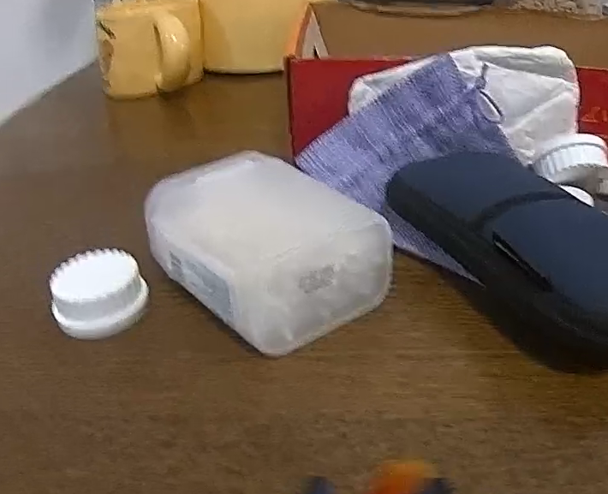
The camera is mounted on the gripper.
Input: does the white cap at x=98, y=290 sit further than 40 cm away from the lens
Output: No.
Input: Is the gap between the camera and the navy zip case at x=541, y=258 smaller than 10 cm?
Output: No.
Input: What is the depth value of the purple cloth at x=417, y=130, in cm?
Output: 30.3
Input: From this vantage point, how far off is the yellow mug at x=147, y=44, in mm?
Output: 516
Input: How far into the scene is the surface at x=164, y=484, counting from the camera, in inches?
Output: 6.9
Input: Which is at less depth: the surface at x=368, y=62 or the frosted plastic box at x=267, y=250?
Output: frosted plastic box at x=267, y=250
